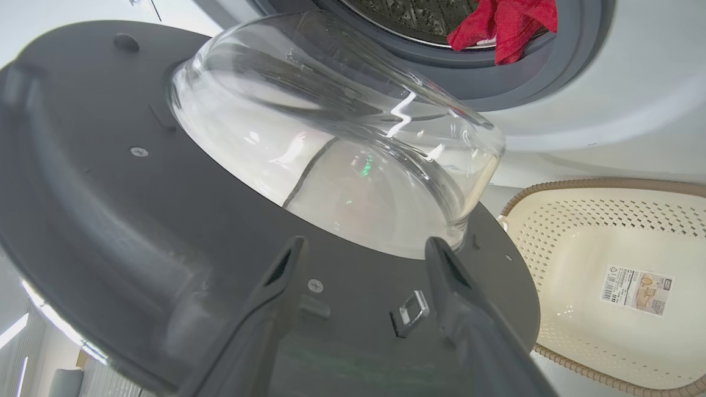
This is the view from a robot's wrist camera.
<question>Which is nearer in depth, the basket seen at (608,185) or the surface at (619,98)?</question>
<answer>The surface at (619,98)</answer>
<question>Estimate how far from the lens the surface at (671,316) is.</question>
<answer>Around 37.4 cm</answer>
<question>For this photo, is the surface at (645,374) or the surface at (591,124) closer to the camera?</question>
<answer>The surface at (591,124)</answer>
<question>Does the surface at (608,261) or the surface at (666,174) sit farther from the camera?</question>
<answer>The surface at (608,261)</answer>
